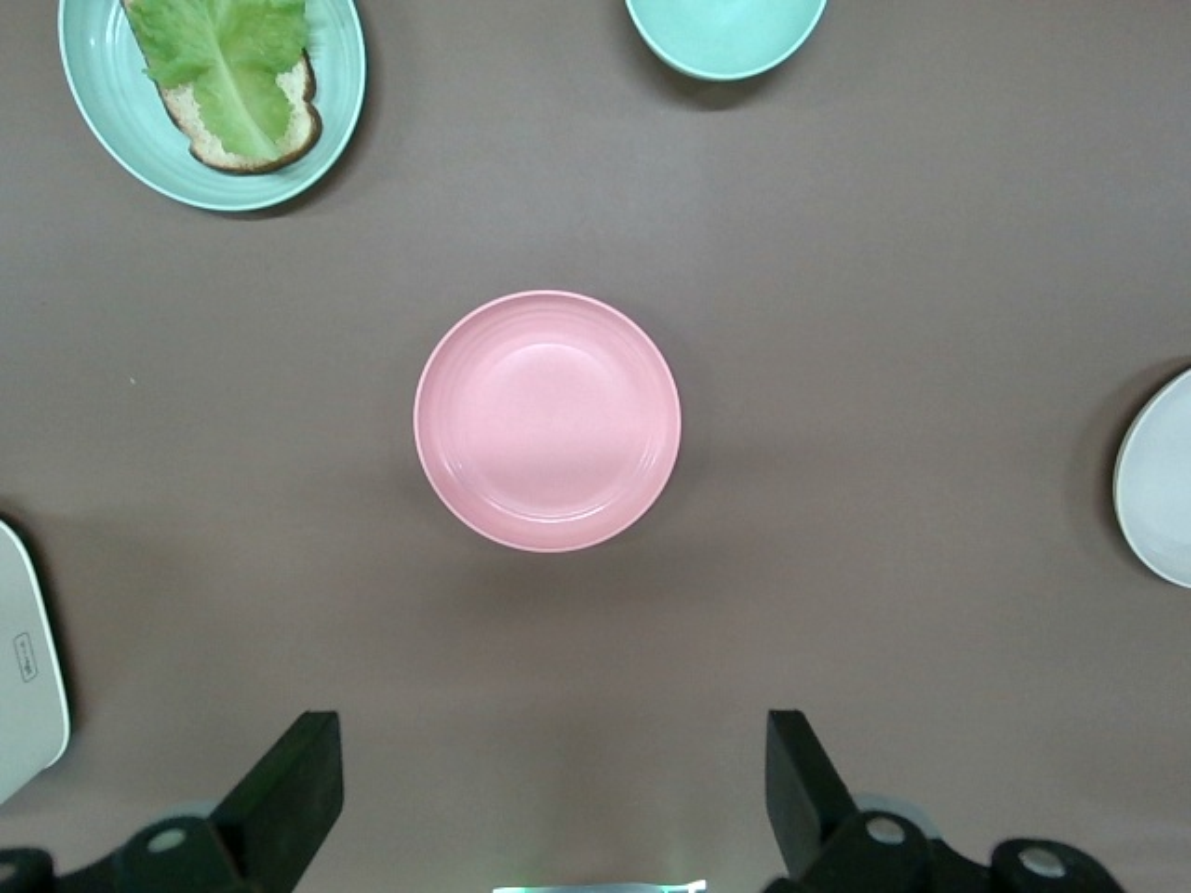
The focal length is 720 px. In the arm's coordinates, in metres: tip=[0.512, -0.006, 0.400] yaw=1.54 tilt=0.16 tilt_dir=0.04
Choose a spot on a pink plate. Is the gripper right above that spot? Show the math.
Pink plate: at (548, 417)
Spot straight below the gripper: (581, 408)
Offset right in the image ≈ -0.026 m
Offset up in the image ≈ -0.007 m
Image right, in the arm's axes = (cos(yaw), sin(yaw)) = (cos(1.54), sin(1.54)) = (0.031, 1.000)
Image up, in the arm's axes = (-sin(yaw), cos(yaw)) = (-1.000, 0.031)
Move = offset right × image right + offset up × image up = -0.026 × (0.031, 1.000) + (-0.007) × (-1.000, 0.031) = (0.006, -0.026) m
Target = tip + move = (0.512, -0.006) + (0.006, -0.026) = (0.518, -0.032) m
Distance to move = √(0.006² + (-0.026)²) = 0.027 m
Lined up (within 0.02 m)? 0.027 ≥ 0.02, so no
